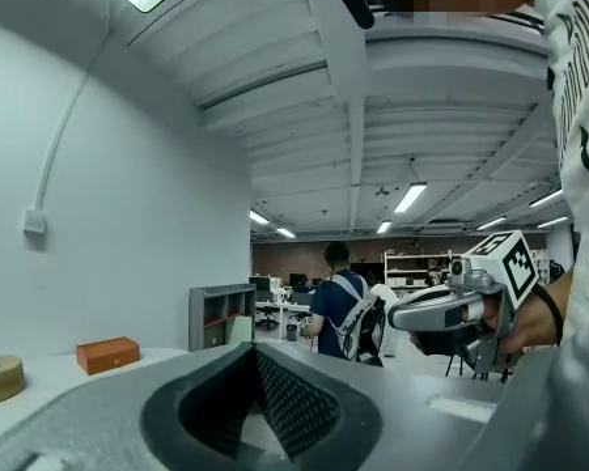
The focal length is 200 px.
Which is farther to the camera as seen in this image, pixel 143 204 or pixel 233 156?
pixel 233 156

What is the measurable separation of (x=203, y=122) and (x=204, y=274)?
1.339m

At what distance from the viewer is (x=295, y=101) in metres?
1.339

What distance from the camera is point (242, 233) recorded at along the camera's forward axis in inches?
83.79

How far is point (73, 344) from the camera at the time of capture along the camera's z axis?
45.8 centimetres

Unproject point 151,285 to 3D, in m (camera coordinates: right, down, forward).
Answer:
(-0.848, 0.300, 0.954)

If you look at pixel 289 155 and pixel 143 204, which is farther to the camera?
pixel 289 155

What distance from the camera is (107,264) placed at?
70.3 cm

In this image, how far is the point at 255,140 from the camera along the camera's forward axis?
6.918 feet

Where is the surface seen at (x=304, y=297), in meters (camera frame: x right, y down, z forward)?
(0.220, 1.232, 3.858)

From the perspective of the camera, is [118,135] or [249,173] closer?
[118,135]

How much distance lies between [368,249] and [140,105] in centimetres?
565.3

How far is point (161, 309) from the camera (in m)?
1.008

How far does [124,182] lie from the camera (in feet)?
2.703

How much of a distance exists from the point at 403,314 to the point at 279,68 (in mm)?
1684

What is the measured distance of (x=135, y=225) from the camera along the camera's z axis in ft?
2.903

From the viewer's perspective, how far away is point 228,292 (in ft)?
5.154

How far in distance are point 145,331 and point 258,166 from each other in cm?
242.2

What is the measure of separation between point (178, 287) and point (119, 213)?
639 mm

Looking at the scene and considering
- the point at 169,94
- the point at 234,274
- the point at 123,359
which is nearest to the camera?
the point at 123,359

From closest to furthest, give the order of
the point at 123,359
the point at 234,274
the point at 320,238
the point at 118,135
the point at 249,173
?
1. the point at 123,359
2. the point at 118,135
3. the point at 234,274
4. the point at 249,173
5. the point at 320,238

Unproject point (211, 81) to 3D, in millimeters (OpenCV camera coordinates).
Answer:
(-581, -1228, 1249)

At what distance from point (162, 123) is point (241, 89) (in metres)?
0.711
